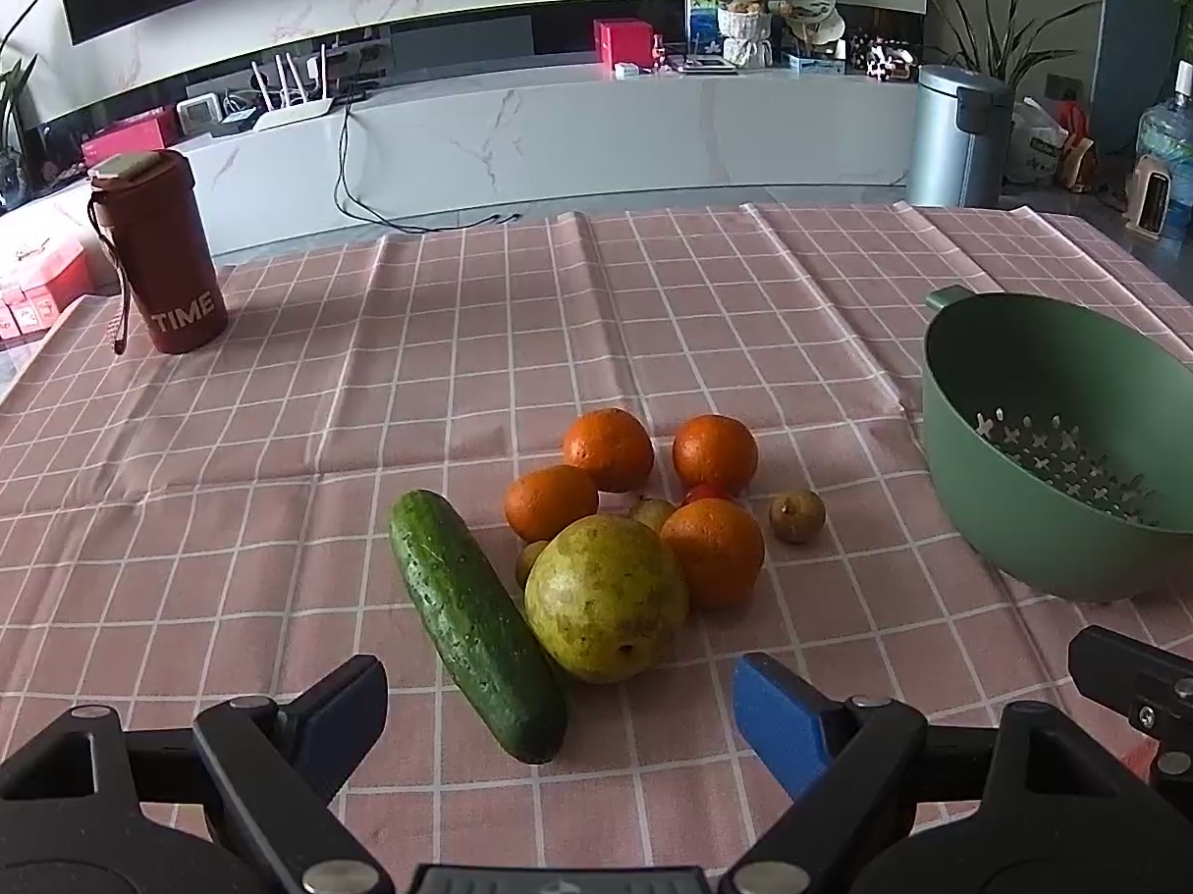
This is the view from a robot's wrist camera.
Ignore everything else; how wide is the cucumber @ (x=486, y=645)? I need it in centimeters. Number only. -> 3.6
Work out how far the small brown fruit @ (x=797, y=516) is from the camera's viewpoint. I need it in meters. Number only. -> 0.336
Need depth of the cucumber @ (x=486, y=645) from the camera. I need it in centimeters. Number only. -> 27.9
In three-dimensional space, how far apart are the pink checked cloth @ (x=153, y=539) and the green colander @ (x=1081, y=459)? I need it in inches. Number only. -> 22.3
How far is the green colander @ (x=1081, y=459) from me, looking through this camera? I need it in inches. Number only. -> 14.6
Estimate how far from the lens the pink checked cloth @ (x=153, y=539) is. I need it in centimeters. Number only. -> 38.6
